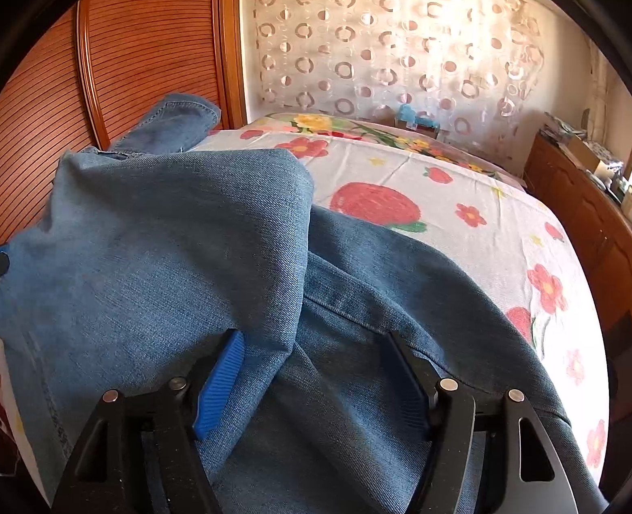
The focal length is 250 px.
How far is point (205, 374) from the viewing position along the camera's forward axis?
7.2 cm

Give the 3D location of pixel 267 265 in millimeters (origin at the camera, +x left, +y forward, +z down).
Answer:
(22, 118, 4)

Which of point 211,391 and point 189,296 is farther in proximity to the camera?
point 189,296

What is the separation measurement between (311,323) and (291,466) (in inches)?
2.77

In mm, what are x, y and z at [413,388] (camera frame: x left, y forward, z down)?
(-33, 74, 43)

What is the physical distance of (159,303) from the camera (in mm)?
109

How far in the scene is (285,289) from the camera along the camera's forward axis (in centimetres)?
11.4

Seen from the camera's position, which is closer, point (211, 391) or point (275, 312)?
point (211, 391)

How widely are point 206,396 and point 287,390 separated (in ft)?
0.14

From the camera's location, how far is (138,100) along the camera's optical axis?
2.170 feet

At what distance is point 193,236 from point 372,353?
11.2 centimetres

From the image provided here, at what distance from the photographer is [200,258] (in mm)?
126

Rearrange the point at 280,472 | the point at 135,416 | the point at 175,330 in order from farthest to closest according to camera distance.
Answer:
the point at 175,330 → the point at 280,472 → the point at 135,416

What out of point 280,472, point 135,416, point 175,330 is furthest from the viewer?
point 175,330

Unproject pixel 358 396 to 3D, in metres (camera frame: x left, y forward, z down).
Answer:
(-0.019, 0.101, 0.061)

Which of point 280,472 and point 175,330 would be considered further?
point 175,330

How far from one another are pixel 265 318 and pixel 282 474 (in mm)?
70

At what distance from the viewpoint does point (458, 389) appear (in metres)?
0.06

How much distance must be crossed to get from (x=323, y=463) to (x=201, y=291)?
3.83 inches

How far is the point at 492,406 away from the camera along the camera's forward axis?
5.7cm

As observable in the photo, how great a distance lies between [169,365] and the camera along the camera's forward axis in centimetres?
9.3

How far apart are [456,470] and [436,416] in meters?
0.02

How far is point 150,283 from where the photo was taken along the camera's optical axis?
11.5cm
